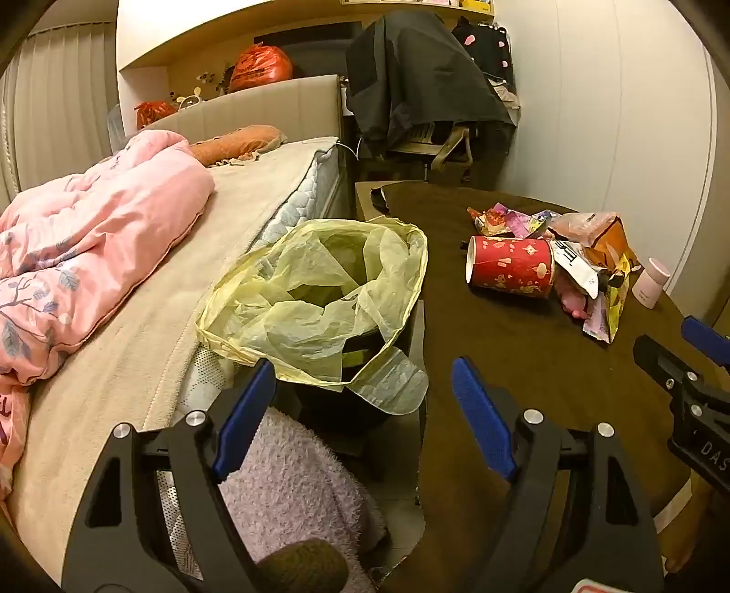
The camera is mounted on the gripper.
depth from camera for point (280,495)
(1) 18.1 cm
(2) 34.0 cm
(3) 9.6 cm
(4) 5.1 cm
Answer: (1) 18.1 cm
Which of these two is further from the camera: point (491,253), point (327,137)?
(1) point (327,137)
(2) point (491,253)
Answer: (1) point (327,137)
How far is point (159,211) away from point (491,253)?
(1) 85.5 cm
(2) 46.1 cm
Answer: (2) 46.1 cm
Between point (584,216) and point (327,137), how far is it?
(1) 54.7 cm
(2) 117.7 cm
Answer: (2) 117.7 cm
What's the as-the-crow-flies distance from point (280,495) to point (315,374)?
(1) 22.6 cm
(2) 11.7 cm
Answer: (2) 11.7 cm
